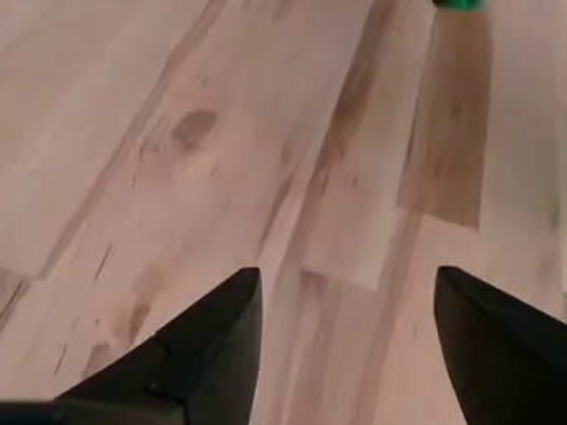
> what depth is the spot at pixel [503, 139] at
Give it in millimeters. Answer in JSON.
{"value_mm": 291}
> From the spot at pixel [98, 106], how far is the spot at pixel [503, 139] in millimeters? Answer in JSON.
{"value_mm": 223}
> Check which of the spot at pixel [361, 88] and the spot at pixel [387, 0] is farther from the camera. Answer in JSON.
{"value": "spot at pixel [387, 0]"}
